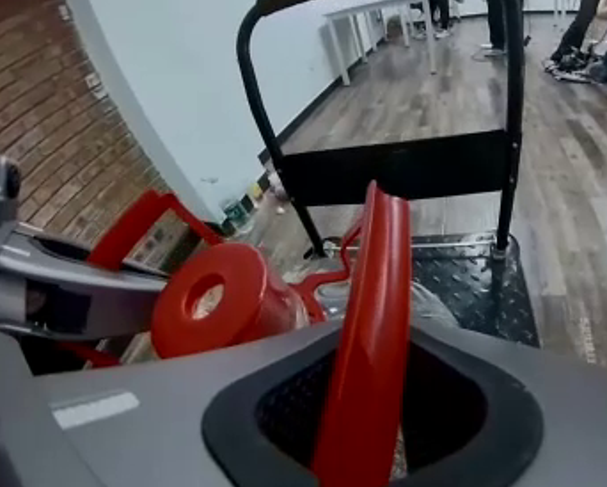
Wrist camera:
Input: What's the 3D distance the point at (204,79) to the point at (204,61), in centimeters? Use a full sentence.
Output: The Euclidean distance from the point at (204,79) to the point at (204,61) measures 8.5 centimeters.
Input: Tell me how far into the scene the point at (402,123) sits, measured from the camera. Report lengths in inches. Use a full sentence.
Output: The z-distance from the camera to the point at (402,123) is 58.2 inches.
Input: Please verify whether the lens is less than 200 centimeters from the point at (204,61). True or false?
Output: True
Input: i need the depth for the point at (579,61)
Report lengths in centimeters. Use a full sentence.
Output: The estimated depth of the point at (579,61) from the camera is 99.5 centimeters.
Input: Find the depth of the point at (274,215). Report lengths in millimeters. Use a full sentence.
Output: Relative to the camera, the point at (274,215) sits at a depth of 1325 millimeters.
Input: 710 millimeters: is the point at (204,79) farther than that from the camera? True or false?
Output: True
